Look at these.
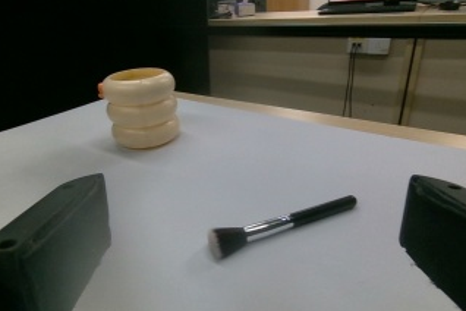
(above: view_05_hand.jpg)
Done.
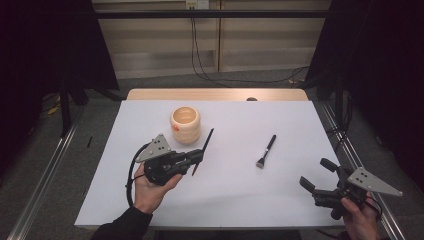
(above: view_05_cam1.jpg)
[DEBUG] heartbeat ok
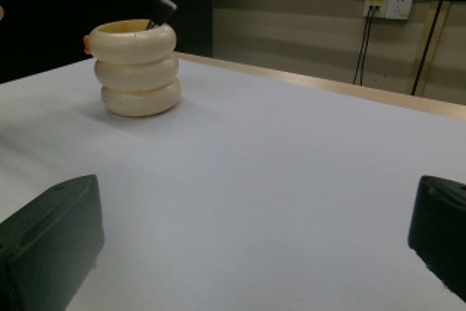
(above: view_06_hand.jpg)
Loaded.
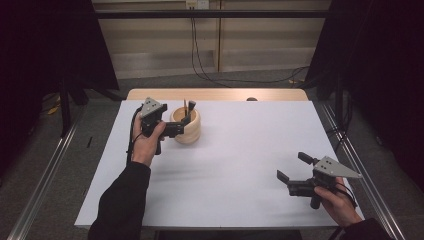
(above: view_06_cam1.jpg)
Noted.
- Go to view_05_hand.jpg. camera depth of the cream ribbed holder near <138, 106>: 16.8 inches
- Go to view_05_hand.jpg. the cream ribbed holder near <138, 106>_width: 3.8 inches
